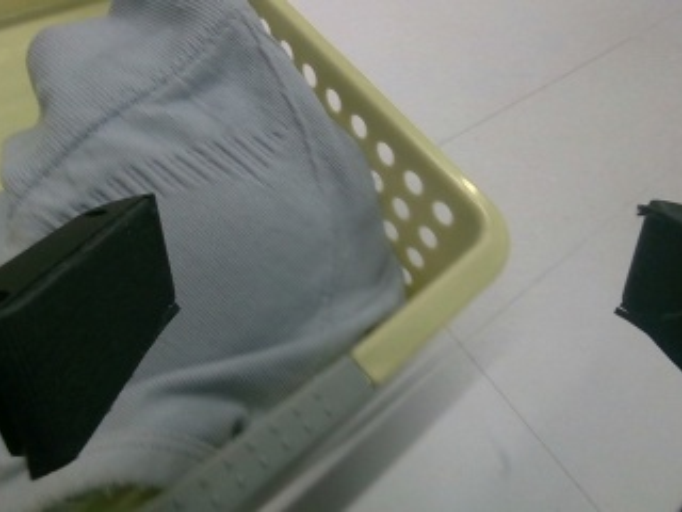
**Question:** The spot at pixel (209, 267) and the spot at pixel (676, 48): how much farther off is the second one (millimetres)?
**Answer:** 188

**Question:** distance camera the cloth near (246, 214)
Give it in millimetres.
**Answer:** 151

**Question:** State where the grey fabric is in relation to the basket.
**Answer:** The grey fabric is inside the basket.

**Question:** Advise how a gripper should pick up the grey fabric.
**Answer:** Pinch a raised fold of the fabric and lift it slowly so it doesn't snag on the basket.

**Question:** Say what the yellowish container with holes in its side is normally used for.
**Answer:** Holding and carrying laundry or other items

